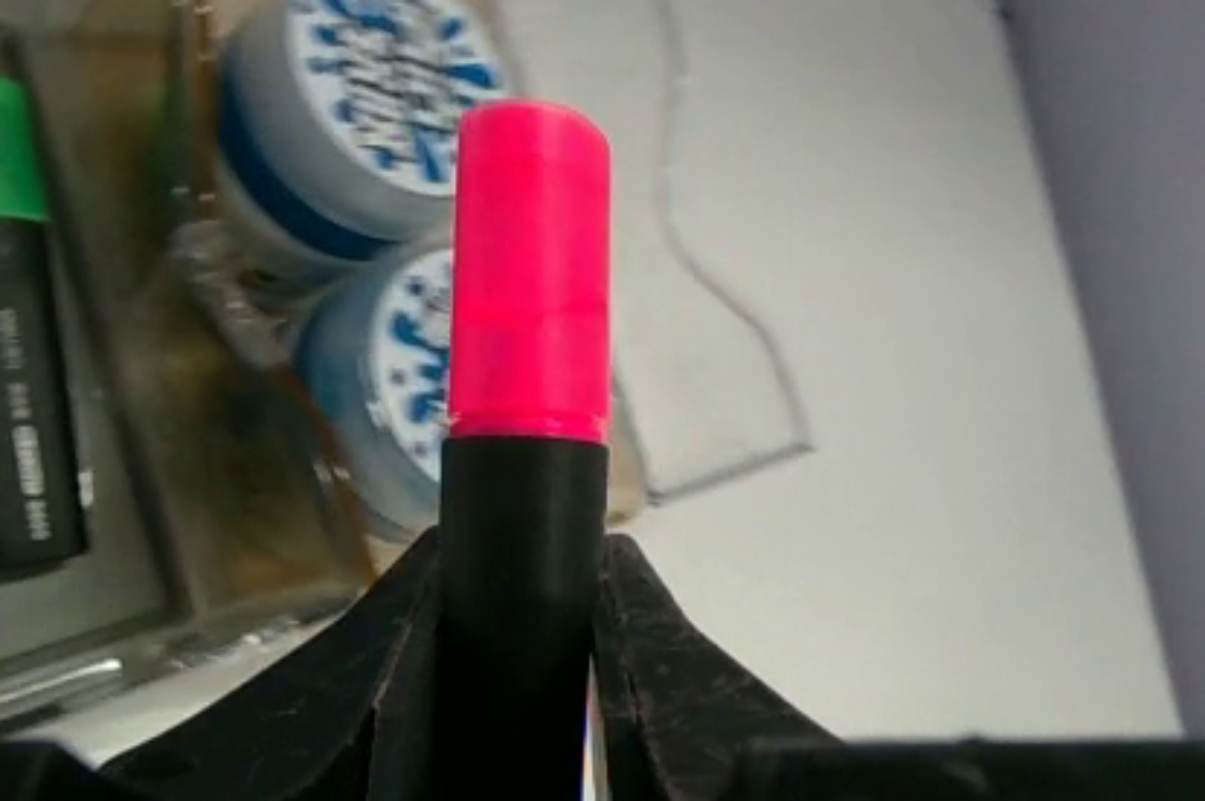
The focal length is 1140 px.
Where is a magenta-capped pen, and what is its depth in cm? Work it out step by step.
Position in the image: (529, 323)
Edges: (444, 602), (592, 610)
Apparent size = sqrt((592 - 444)**2 + (610 - 602)**2) = 148 px
Physical size ~ 1.4 cm
Depth = focal length * physical size / apparent size = 1140 * 1.4 / 148 = 10.8 cm
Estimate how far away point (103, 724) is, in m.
0.244
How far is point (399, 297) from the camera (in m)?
0.234
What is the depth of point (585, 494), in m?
0.113
